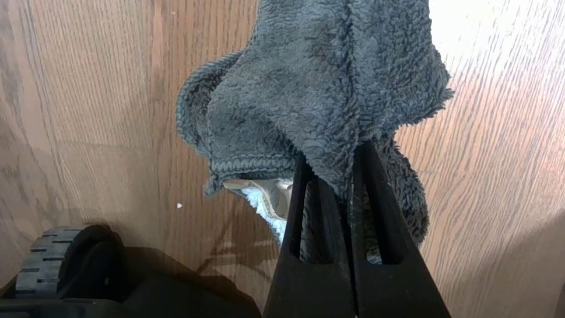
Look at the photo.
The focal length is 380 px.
<question>Judge whether the spot at x=89, y=189 lies more than 84 centimetres away from the camera. Answer in JSON.</question>
<answer>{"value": false}</answer>
<question>What distance separates the spot at x=191, y=286 from the camera, in cm? Answer in JSON.</question>
<answer>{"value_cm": 55.9}</answer>
<question>What's the straight distance from the spot at x=89, y=189 over to the spot at x=555, y=192, in cm? Answer in JSON.</question>
<answer>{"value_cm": 62.2}</answer>
<question>Where along the depth axis is the spot at x=475, y=271, counting from the camera, in cm? Answer in JSON.</question>
<answer>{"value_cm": 52.5}</answer>
<question>Range to the spot at x=555, y=192, in cm? Answer in JSON.</question>
<answer>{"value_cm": 46.2}</answer>
